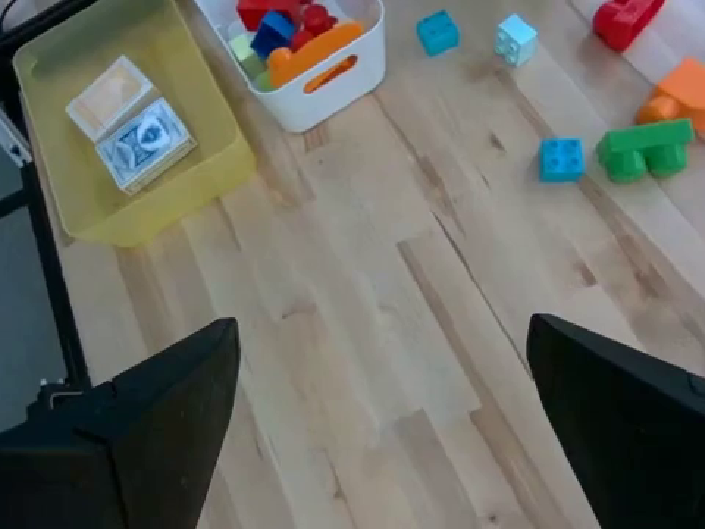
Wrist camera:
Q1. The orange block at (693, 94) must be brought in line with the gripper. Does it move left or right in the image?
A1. Left

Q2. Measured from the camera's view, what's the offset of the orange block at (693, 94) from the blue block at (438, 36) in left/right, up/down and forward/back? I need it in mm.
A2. Right 195mm, down 84mm, back 79mm

